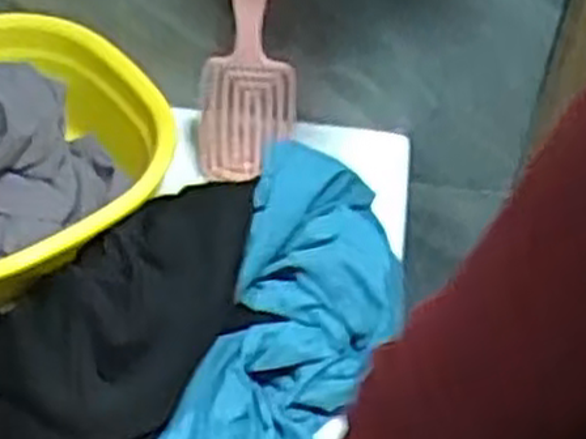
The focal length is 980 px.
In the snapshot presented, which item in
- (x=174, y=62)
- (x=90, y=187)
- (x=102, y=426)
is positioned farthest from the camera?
(x=174, y=62)

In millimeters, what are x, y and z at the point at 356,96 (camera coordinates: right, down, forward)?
(55, -106, 847)

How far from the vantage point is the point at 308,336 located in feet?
2.200

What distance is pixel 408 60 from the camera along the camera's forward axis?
32.35 inches

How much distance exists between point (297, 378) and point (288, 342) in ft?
0.090

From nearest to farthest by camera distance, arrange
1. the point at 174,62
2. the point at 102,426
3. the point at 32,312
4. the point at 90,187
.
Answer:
the point at 102,426
the point at 32,312
the point at 90,187
the point at 174,62

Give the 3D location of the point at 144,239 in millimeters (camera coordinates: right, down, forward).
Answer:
(-104, 15, 694)

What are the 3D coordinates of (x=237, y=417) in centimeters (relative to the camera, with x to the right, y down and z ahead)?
(-3.8, 13.6, 66.8)

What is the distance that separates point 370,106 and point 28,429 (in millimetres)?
395

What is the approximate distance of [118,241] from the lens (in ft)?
2.269

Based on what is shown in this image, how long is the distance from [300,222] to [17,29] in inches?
12.24

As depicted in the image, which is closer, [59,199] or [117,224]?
[117,224]

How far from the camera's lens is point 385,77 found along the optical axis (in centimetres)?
83.4

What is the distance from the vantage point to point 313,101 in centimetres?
85.2

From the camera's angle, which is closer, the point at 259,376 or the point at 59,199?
the point at 259,376

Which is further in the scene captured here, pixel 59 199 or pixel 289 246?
pixel 59 199

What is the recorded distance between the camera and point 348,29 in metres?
0.785

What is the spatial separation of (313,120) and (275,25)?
0.391 ft

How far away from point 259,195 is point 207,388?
0.138 metres

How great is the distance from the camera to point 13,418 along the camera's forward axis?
0.681m

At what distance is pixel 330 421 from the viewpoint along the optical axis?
672 mm

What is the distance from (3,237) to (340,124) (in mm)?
307

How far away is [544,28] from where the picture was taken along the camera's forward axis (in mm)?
806
